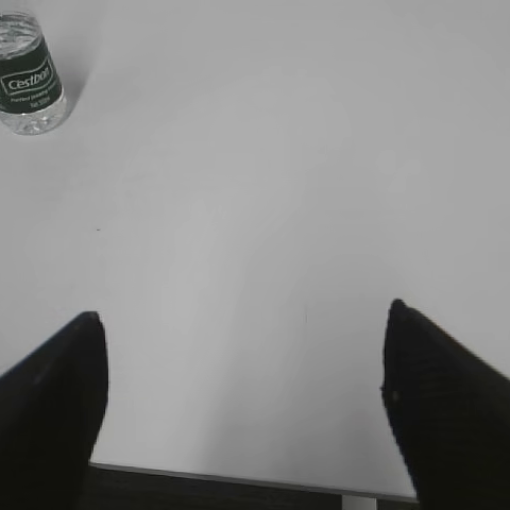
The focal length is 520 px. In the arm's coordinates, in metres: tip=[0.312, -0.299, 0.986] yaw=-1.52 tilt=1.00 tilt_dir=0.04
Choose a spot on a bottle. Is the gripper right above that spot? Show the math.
Bottle: pixel (17, 72)
Where the gripper would land: (237, 485)
Offset right in the picture: about -0.167 m
Offset up in the picture: about 0.284 m
Picture right, in the arm's axes = (cos(yaw), sin(yaw)) = (cos(-1.52), sin(-1.52)) = (0.051, -0.999)
Picture up, in the arm's axes = (-sin(yaw), cos(yaw)) = (0.999, 0.051)
Move = offset right * picture right + offset up * picture up = -0.167 * (0.051, -0.999) + 0.284 * (0.999, 0.051) = (0.275, 0.181) m
Goal = tip + move = (0.312, -0.299) + (0.275, 0.181) = (0.587, -0.118) m
Length of the move = sqrt(0.275^2 + 0.181^2) = 0.329 m
Lined up (within 0.02 m)? 0.329 >= 0.02, so no
